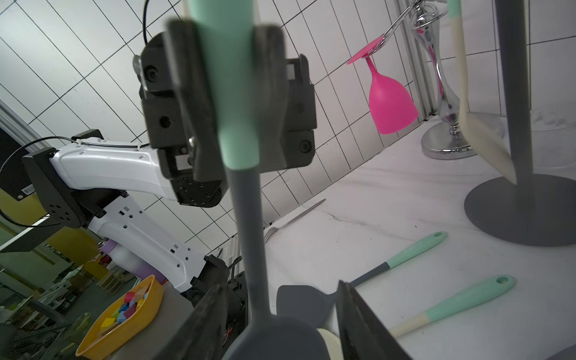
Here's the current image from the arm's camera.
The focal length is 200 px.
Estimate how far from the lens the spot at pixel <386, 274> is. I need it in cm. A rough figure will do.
35 centimetres.

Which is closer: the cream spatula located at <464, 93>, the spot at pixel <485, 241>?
Closer: the cream spatula located at <464, 93>

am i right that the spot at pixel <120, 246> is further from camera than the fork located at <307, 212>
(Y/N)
N.

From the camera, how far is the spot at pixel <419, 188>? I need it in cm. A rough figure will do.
Depth: 45 centimetres.

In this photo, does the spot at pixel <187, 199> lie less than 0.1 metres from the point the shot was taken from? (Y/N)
N.

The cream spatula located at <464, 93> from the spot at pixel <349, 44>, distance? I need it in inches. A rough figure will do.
~17 inches

